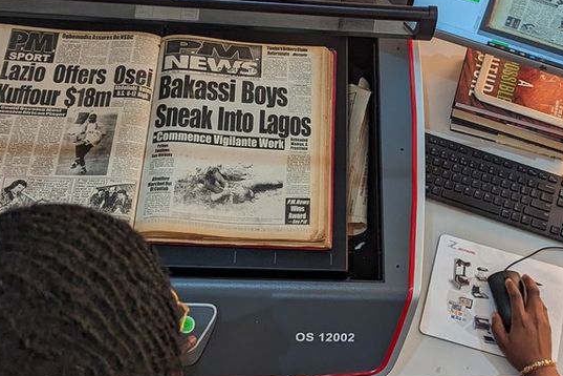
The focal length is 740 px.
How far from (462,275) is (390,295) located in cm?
27

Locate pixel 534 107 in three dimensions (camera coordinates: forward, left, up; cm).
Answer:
(123, -42, 13)

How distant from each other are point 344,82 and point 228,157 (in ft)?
0.66

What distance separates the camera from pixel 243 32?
3.51 feet

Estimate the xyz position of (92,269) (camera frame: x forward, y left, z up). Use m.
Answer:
(0.52, 0.13, -0.06)

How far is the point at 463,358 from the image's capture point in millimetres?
1115

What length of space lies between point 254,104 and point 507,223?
48 cm

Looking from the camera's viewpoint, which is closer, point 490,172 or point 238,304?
point 238,304

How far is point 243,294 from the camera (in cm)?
93

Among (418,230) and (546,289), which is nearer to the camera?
(418,230)

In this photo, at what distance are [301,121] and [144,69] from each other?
0.23m

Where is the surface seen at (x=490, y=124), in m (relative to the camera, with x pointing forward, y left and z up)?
(1.26, -0.36, 0.11)

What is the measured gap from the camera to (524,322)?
110 centimetres

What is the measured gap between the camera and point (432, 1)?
1.07 m

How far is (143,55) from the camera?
1026mm

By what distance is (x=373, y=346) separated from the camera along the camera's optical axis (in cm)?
98

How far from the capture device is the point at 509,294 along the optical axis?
1.12 m

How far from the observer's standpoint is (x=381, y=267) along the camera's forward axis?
964 mm

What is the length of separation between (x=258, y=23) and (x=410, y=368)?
54cm

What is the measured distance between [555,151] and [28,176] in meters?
0.85

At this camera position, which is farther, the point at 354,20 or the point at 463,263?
the point at 463,263
